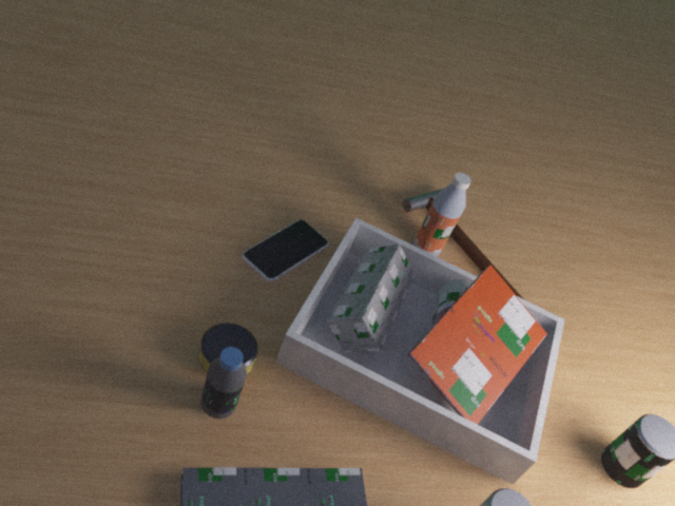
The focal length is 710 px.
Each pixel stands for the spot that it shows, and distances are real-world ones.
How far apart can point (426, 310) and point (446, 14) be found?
1151mm

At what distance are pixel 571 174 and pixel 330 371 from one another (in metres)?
0.907

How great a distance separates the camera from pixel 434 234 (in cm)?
129.8

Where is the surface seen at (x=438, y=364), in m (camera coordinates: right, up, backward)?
(0.151, -0.167, -1.061)

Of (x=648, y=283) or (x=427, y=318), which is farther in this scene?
(x=648, y=283)

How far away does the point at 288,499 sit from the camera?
92.5 centimetres

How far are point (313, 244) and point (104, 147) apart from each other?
42.8 centimetres

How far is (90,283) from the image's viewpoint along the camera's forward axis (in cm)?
109.4

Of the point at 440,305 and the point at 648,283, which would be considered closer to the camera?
the point at 440,305

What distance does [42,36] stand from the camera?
58.15 inches

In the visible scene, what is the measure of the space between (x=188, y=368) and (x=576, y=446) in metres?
0.626

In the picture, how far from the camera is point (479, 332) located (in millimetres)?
1108

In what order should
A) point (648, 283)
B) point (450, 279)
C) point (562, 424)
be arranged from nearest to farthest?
point (562, 424) < point (450, 279) < point (648, 283)

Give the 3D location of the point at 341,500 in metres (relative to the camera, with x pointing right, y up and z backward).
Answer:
(0.005, -0.330, -0.944)

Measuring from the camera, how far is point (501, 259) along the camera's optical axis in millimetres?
1392

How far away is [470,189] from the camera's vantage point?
1.520m

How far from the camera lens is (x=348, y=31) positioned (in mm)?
1837
